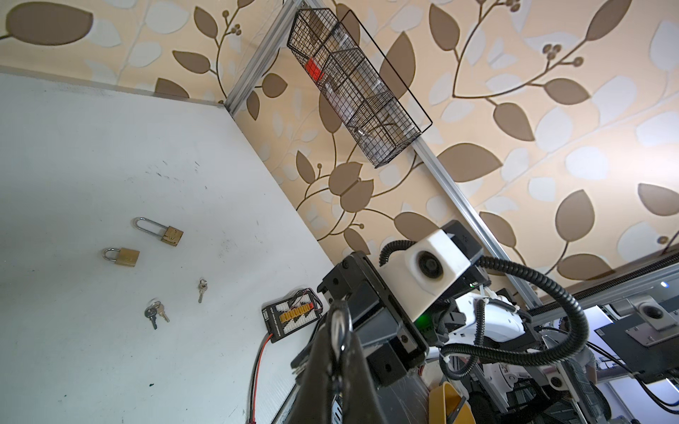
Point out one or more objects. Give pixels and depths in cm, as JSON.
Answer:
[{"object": "white table", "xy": [74, 165], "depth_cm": 39.1}]

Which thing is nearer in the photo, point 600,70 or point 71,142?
point 71,142

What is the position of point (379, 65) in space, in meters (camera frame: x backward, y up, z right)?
(-0.628, 0.363, 0.109)

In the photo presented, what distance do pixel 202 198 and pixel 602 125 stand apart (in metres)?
0.883

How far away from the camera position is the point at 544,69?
516mm

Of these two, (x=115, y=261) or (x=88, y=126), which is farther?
(x=88, y=126)

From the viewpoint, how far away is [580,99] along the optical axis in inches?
19.89

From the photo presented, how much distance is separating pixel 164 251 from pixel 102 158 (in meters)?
0.199

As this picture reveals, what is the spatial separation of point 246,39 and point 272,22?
0.090m

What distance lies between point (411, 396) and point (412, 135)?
69.1 cm

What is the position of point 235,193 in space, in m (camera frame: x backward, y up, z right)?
(-0.618, 0.043, -0.271)

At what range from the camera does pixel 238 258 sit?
1.711 feet

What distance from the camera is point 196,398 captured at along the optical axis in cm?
34.7

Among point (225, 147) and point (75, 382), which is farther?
point (225, 147)

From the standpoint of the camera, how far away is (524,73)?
0.530 m

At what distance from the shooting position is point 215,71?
0.695 meters

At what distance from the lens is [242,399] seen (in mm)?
388

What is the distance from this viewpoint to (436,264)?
0.545ft
